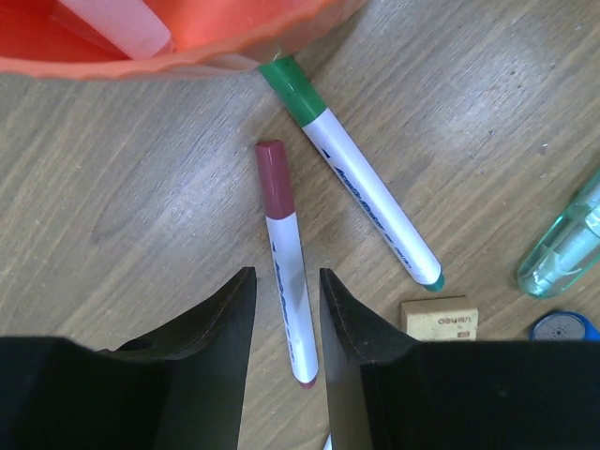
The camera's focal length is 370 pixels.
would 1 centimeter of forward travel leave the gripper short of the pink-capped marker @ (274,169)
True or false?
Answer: true
